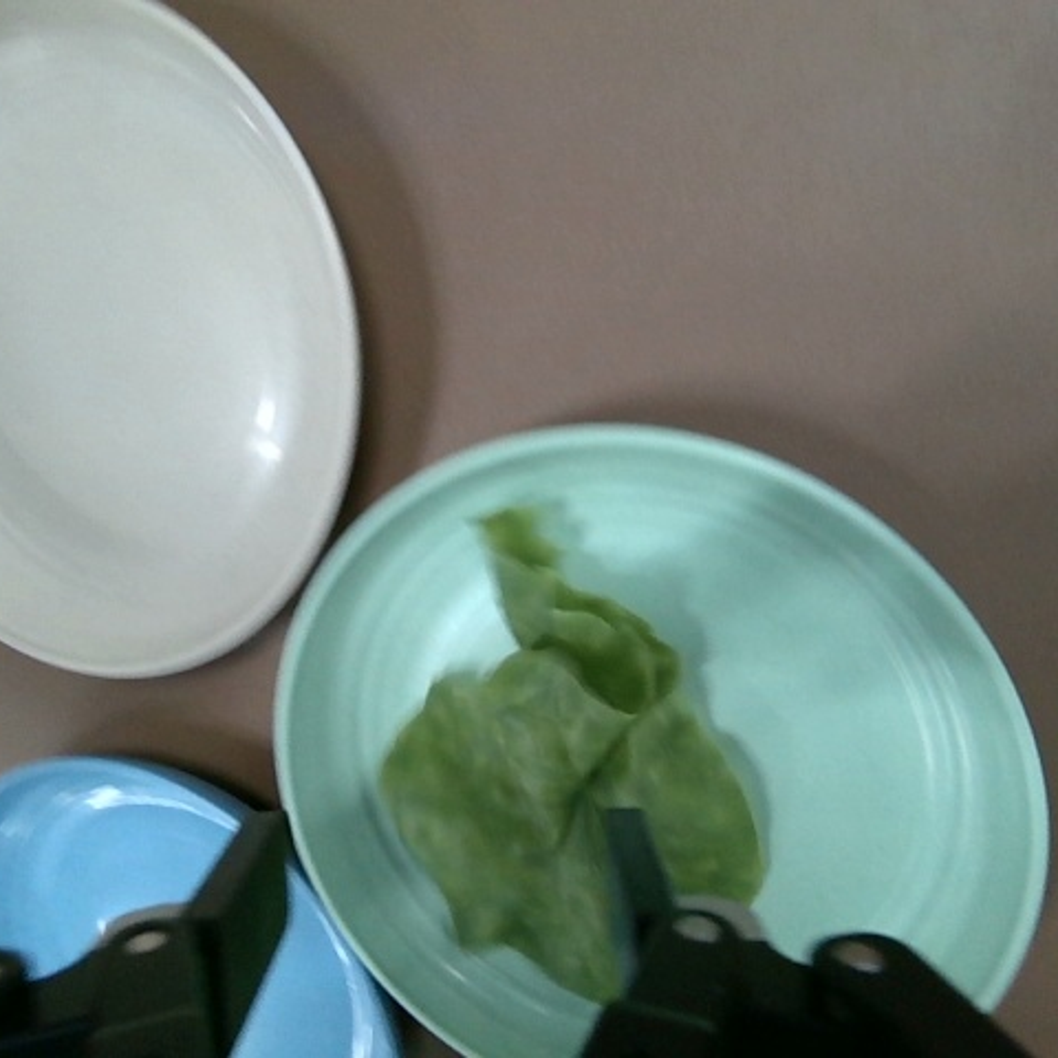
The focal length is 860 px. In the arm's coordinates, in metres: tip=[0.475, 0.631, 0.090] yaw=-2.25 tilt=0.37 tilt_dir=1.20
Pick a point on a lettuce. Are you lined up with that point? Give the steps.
Lettuce: pixel (563, 772)
Going straight down, the gripper lands at: (540, 711)
Gap right in the image ≈ 0.007 m
Gap up in the image ≈ -0.015 m
Image right, in the arm's axes = (cos(yaw), sin(yaw)) = (cos(-2.25), sin(-2.25)) = (-0.628, -0.778)
Image up, in the arm's axes = (-sin(yaw), cos(yaw)) = (0.778, -0.628)
Move = gap right × image right + gap up × image up = 0.007 × (-0.628, -0.778) + (-0.015) × (0.778, -0.628) = (-0.016, 0.004) m
New position = tip + move = (0.475, 0.631) + (-0.016, 0.004) = (0.459, 0.635) m
Distance to move = √((-0.016)² + 0.004²) = 0.016 m
Lined up (within 0.02 m)? 0.016 < 0.02, so yes
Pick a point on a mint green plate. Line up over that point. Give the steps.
Mint green plate: pixel (895, 706)
Going straight down, the gripper lands at: (540, 711)
Gap right in the image ≈ 0.086 m
Gap up in the image ≈ 0.005 m
Image right, in the arm's axes = (cos(yaw), sin(yaw)) = (cos(-2.25), sin(-2.25)) = (-0.628, -0.778)
Image up, in the arm's axes = (-sin(yaw), cos(yaw)) = (0.778, -0.628)
Move = gap right × image right + gap up × image up = 0.086 × (-0.628, -0.778) + 0.005 × (0.778, -0.628) = (-0.050, -0.070) m
New position = tip + move = (0.475, 0.631) + (-0.050, -0.070) = (0.425, 0.561) m
Distance to move = √((-0.050)² + (-0.070)²) = 0.086 m
Lined up before the move (within 0.02 m)? 0.086 ≥ 0.02, so no
